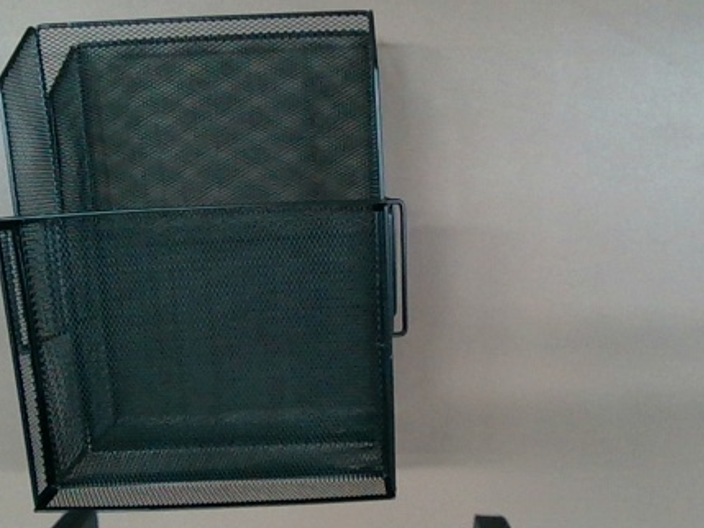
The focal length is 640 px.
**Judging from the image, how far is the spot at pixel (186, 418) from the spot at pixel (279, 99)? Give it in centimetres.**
29.0

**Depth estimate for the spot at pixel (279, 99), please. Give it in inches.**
20.9

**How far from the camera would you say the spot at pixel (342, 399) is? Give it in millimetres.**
559

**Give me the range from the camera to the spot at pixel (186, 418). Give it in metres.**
0.559

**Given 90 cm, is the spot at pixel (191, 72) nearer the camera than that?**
Yes.

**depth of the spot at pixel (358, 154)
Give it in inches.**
21.2

